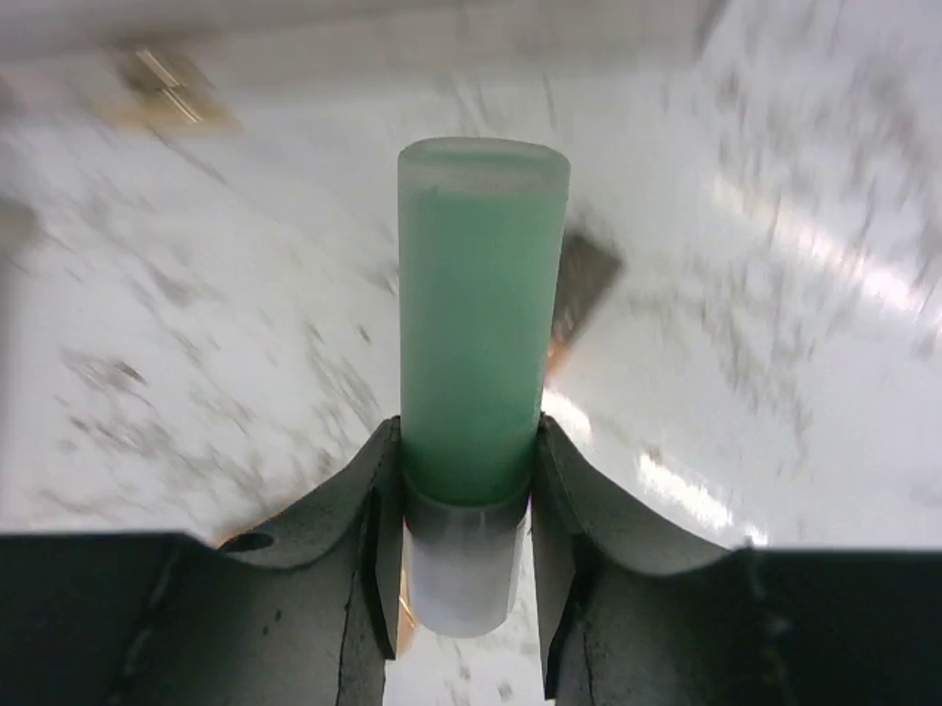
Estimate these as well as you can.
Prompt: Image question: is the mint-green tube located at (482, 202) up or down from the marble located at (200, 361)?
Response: Up.

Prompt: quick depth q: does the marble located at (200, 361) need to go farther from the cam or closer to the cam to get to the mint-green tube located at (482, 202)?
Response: Closer.

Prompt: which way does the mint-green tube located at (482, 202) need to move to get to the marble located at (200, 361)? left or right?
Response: Left.

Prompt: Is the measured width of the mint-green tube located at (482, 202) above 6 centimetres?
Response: No.

